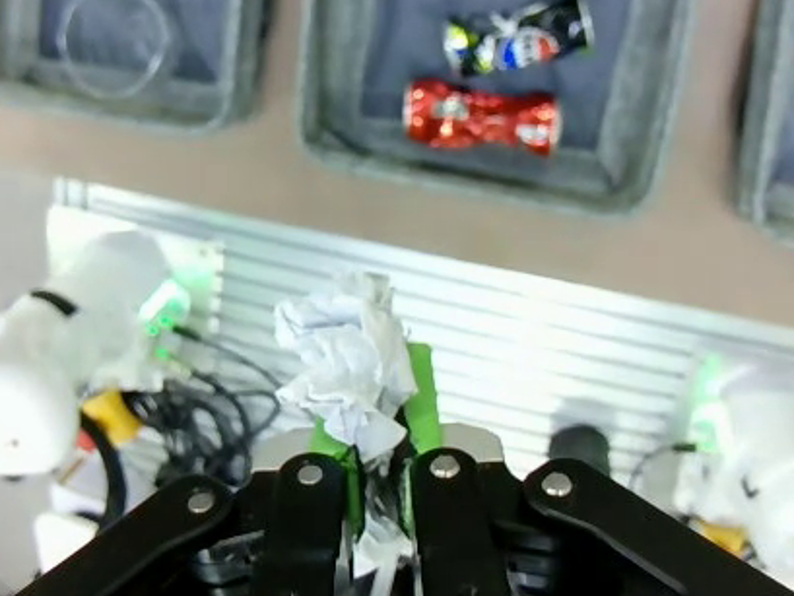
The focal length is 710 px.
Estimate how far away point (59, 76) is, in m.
0.660
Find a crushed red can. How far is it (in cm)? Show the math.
Pixel: (447, 117)
Edge pixels: (405, 110), (560, 124)
Apparent size = √((560 − 405)² + (124 − 110)²) = 156 px
Real size ≈ 12.2 cm
Distance from the camera = focal length × real size ÷ apparent size = 710 × 12.2 ÷ 156 = 55.5 cm
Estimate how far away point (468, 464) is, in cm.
10.7
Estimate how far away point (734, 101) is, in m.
0.544
